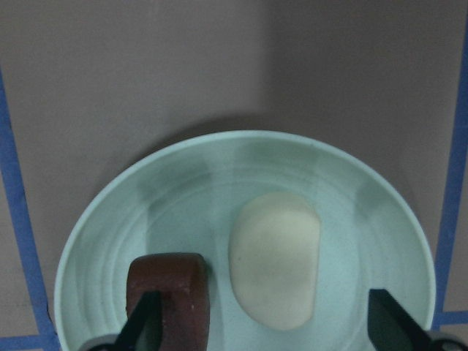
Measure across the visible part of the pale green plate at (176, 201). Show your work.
True span ≈ 17.6 cm
Edge pixels: (68, 240), (425, 240)
Apparent span = 425 - 68 = 357 px
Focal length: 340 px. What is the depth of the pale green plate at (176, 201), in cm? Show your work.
Distance from the camera = focal length × true span / apparent span = 340 × 17.6 / 357 = 16.8 cm
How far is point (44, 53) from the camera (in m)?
0.166
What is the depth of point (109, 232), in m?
0.178
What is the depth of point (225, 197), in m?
0.184
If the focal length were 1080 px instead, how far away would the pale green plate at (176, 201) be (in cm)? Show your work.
Distance from the camera = focal length × true span / apparent span = 1080 × 17.6 / 357 = 53.2 cm
